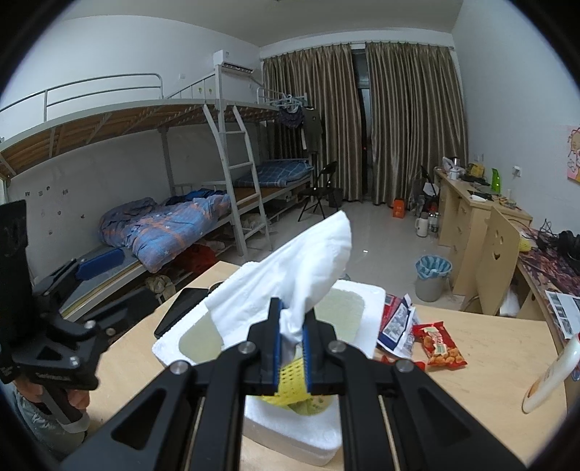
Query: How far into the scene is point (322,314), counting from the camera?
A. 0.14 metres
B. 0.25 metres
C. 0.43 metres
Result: B. 0.25 metres
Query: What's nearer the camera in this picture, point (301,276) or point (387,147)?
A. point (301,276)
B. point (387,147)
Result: A. point (301,276)
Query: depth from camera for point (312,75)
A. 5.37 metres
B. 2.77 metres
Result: B. 2.77 metres
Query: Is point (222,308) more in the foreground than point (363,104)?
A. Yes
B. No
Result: A. Yes
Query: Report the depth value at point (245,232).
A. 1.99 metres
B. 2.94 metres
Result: A. 1.99 metres
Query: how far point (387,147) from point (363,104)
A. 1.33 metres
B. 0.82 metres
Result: B. 0.82 metres
